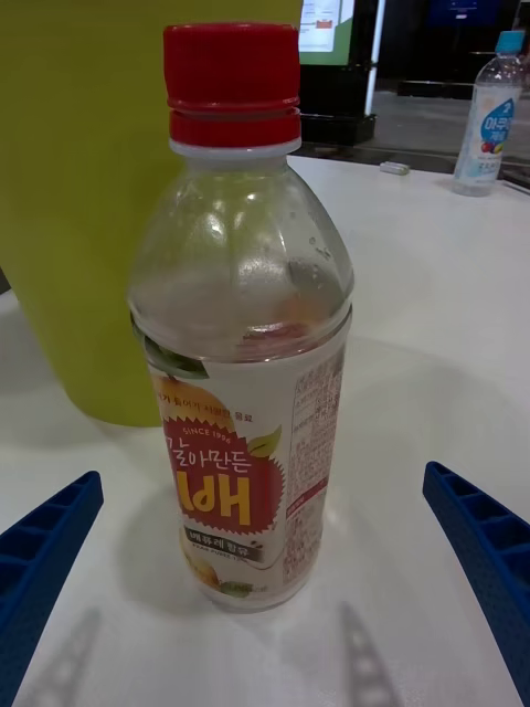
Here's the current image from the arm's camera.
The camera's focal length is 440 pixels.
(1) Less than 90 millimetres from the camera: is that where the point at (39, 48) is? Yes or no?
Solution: No.
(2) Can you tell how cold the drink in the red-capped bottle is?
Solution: No, I can't tell its temperature from the photo.
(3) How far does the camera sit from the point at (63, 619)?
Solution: 191 millimetres.
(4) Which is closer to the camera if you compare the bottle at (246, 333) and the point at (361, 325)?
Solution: The bottle at (246, 333).
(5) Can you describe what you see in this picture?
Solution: A clear bottle with a red cap and a Korean label stands on a white table between two blue gripper fingers, with a yellow-green object behind it and another bottle with a blue cap in the background.
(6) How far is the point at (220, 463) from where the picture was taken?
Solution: 140 millimetres.
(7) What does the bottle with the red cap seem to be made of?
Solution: It seems to be made of clear plastic.
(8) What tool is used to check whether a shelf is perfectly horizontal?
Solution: A spirit level.
